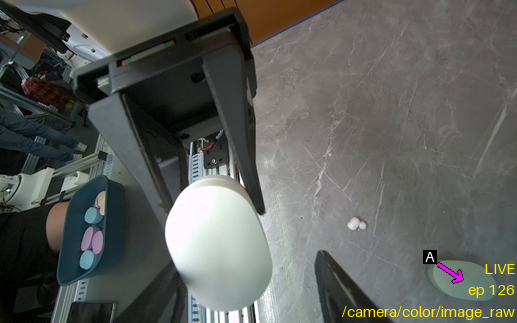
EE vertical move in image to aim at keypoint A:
down
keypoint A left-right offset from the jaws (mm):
right by 266
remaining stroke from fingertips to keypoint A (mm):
75
